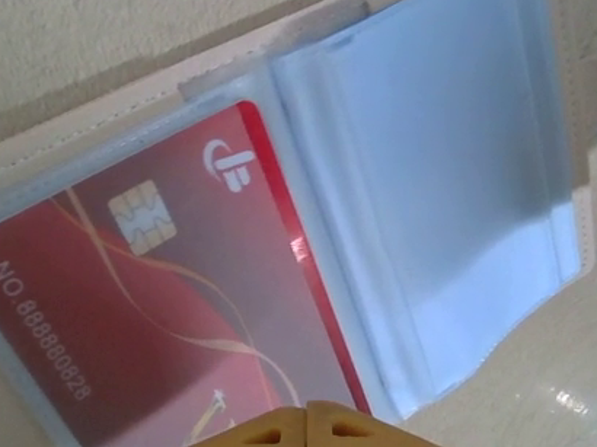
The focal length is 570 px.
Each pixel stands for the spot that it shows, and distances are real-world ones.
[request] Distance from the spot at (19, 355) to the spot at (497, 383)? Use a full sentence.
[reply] The 3D distance between the spot at (497, 383) and the spot at (19, 355) comes to 13.8 centimetres.
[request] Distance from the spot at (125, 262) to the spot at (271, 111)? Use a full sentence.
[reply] The 3D distance between the spot at (271, 111) and the spot at (125, 262) comes to 3.8 centimetres.
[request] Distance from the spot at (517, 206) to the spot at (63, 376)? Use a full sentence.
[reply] The 3D distance between the spot at (63, 376) and the spot at (517, 206) comes to 11.6 centimetres.
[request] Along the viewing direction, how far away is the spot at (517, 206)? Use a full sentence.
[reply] The camera is separated from the spot at (517, 206) by 15.0 centimetres.
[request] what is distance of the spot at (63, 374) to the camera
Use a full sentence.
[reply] The photo places the spot at (63, 374) at a depth of 9.3 centimetres.
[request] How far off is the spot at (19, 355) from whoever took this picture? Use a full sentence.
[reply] The camera sees the spot at (19, 355) at a depth of 8.9 centimetres.
